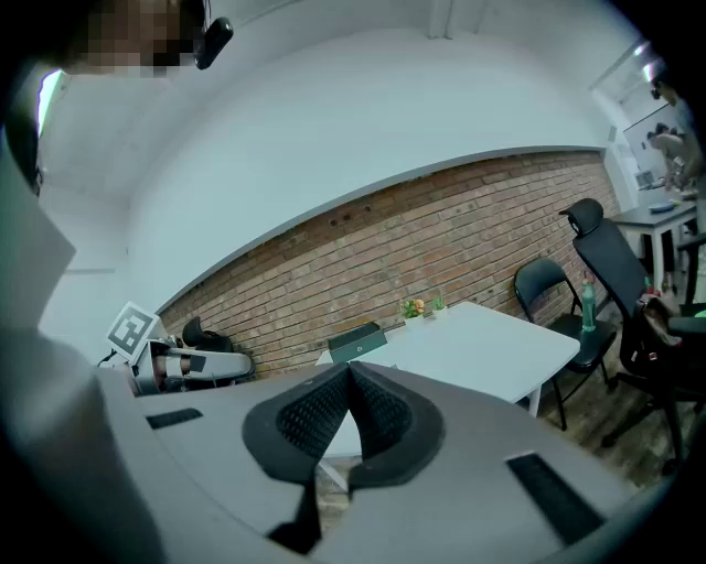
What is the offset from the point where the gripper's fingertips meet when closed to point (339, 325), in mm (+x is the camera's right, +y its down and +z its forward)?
(-72, 197, 783)

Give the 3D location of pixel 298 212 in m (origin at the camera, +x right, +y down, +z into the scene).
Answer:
(-0.261, -0.322, 0.735)

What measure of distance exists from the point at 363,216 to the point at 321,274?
384 mm

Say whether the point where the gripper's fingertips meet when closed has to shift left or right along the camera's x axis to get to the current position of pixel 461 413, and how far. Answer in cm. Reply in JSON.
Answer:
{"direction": "right", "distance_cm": 4.8}

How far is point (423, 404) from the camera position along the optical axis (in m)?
0.06

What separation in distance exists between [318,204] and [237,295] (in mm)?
790

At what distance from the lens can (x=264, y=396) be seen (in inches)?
2.39

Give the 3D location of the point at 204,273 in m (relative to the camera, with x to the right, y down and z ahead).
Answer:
(-0.949, -0.040, 0.854)

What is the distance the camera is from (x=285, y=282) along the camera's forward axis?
91.7 cm

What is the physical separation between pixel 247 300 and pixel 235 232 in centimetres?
42.7

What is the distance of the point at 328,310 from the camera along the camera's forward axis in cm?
89.4

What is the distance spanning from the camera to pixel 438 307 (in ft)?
2.35

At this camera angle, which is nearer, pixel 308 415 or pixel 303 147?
pixel 308 415

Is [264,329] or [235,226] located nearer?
[235,226]

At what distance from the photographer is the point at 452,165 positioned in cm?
70.0

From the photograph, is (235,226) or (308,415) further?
(235,226)

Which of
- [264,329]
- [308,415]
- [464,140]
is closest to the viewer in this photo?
[308,415]

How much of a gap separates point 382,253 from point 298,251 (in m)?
0.46

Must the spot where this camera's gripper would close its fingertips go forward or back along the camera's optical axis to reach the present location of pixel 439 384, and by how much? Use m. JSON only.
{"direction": "back", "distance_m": 0.035}

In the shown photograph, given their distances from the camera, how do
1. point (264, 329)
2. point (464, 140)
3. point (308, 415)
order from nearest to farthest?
1. point (308, 415)
2. point (464, 140)
3. point (264, 329)

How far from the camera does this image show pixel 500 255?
766mm

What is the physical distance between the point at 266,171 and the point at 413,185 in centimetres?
78.9

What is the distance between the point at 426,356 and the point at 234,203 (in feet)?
3.81

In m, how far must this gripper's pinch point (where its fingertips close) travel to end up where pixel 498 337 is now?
0.56

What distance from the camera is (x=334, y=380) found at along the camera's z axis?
8.7cm

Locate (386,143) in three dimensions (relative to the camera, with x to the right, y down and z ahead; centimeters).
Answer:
(16.0, -66.1, 66.7)

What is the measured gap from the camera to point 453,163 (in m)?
0.68
